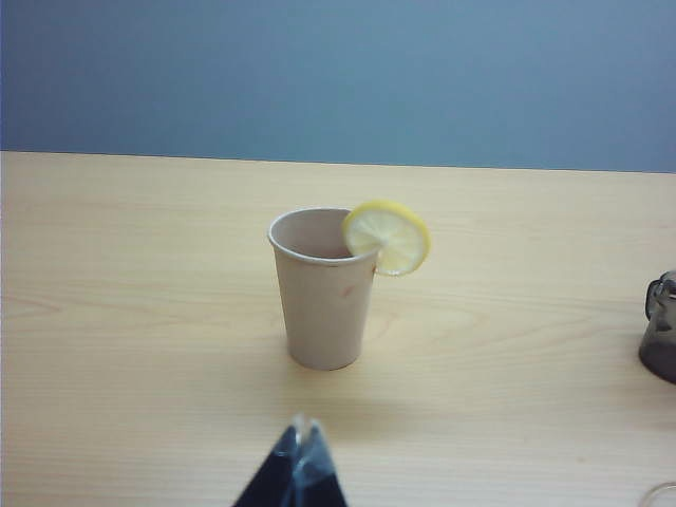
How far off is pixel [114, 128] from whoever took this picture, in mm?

690 millimetres

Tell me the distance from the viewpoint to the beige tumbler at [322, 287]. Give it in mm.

286 millimetres

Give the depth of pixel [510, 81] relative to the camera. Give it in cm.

66.3 centimetres

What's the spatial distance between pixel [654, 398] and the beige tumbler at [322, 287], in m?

0.231 metres

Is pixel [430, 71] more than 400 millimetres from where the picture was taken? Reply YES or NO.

YES

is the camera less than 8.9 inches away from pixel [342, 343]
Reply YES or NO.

NO

